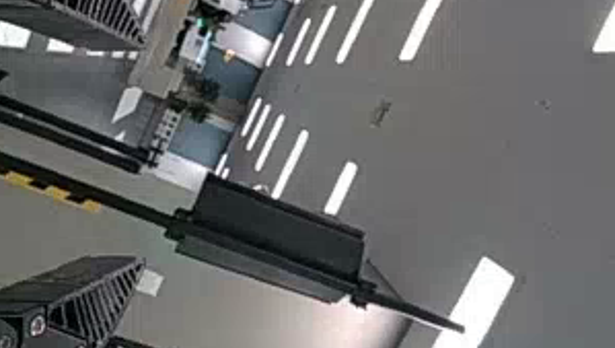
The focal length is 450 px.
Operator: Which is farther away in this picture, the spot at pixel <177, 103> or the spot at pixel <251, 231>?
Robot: The spot at pixel <177, 103>.
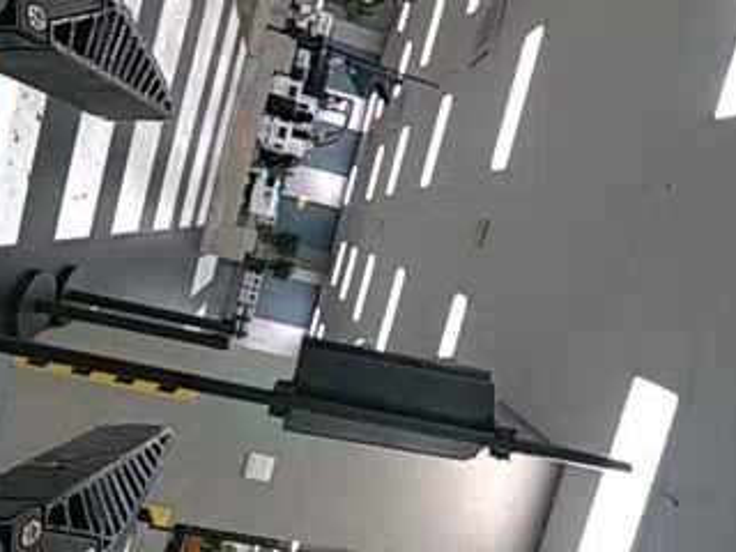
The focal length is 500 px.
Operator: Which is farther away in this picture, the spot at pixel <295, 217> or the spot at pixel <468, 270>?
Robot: The spot at pixel <295, 217>.
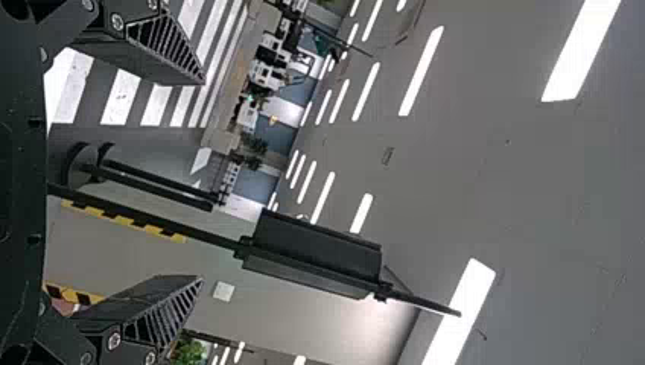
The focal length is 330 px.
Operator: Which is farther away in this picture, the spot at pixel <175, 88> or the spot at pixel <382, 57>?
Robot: The spot at pixel <382, 57>.
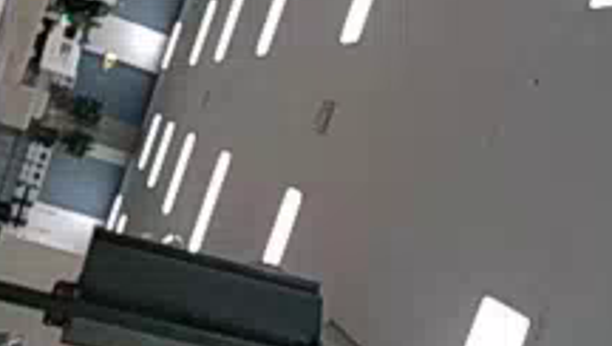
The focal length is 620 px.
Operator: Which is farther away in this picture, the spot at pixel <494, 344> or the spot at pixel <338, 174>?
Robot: The spot at pixel <338, 174>.
